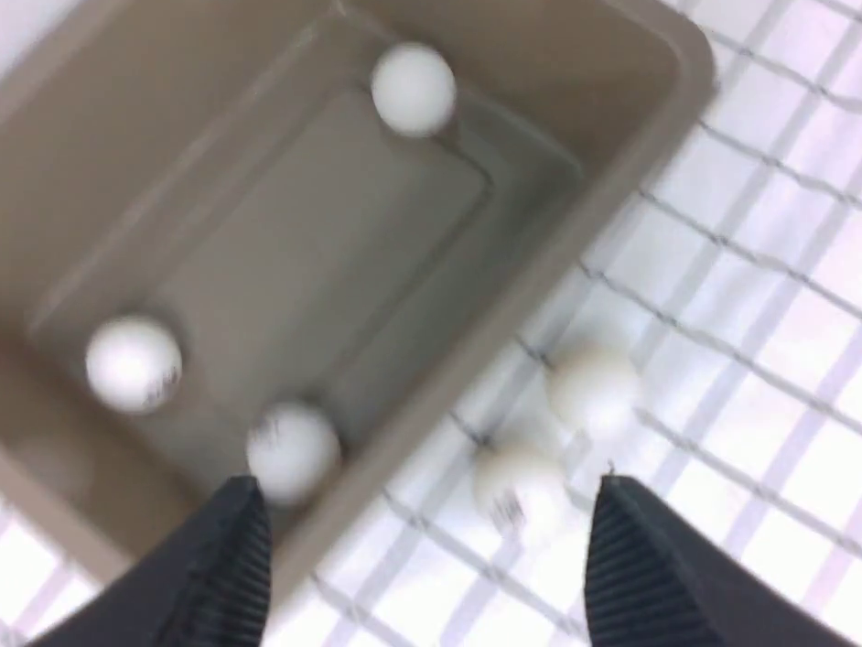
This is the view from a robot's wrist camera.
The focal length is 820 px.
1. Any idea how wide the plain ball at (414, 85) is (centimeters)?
4.0 centimeters.
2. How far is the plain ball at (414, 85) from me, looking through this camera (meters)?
0.375 meters.
